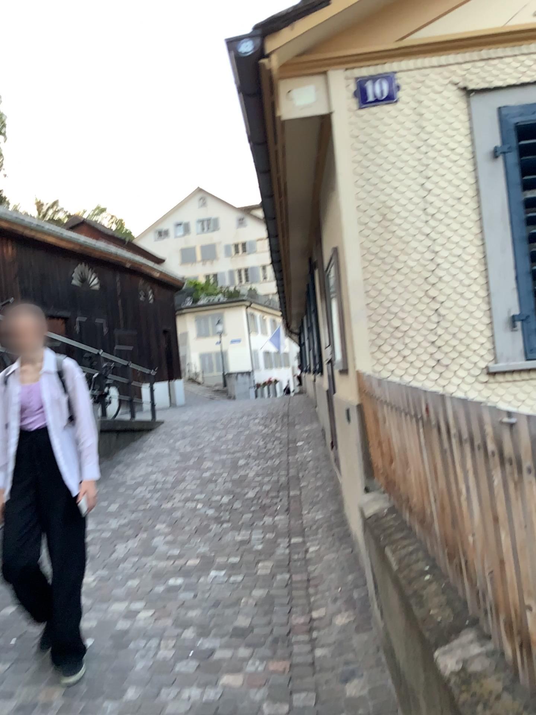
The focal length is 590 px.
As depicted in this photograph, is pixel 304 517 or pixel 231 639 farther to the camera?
pixel 304 517

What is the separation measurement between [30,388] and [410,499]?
6.05 ft

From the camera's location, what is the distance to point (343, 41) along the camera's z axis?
308cm

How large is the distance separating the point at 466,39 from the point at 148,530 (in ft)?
13.4

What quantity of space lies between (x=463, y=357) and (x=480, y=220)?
693 mm

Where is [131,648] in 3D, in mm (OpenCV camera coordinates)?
(-678, 1491, 2969)

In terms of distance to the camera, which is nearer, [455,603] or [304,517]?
[455,603]

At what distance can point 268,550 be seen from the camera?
163 inches

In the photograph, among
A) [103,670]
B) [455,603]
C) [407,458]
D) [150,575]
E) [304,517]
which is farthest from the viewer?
[304,517]

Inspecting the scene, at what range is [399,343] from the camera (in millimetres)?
3027

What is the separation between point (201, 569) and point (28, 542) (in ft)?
4.77

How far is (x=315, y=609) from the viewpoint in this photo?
10.4ft

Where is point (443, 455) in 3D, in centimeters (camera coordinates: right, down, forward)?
(44, 26, 147)

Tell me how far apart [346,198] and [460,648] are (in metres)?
2.22

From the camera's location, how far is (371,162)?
3064 millimetres

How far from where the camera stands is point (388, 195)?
3.05m

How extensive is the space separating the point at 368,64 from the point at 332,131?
1.22ft

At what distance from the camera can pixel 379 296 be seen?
305cm

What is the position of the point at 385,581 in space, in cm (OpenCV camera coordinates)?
(40, 78, 201)

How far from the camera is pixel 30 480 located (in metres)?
2.72

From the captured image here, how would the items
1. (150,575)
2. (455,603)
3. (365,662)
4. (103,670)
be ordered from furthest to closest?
(150,575), (103,670), (365,662), (455,603)

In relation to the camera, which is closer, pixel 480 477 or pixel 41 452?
pixel 480 477

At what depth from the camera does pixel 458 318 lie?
2.99 meters
